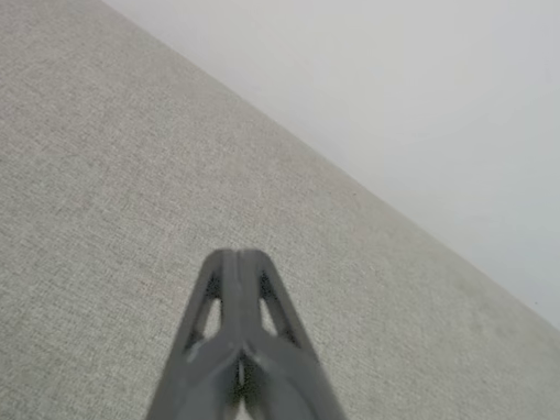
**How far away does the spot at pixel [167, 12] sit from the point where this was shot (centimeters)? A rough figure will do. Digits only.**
61

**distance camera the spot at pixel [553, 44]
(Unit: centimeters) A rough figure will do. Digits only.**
61

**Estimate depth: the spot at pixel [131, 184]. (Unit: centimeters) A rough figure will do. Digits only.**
28

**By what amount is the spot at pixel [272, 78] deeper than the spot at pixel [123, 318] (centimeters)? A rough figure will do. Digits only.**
42

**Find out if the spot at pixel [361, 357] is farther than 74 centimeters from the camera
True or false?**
false

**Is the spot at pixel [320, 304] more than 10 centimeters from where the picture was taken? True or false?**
true

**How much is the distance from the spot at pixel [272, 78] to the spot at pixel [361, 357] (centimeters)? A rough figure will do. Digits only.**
42

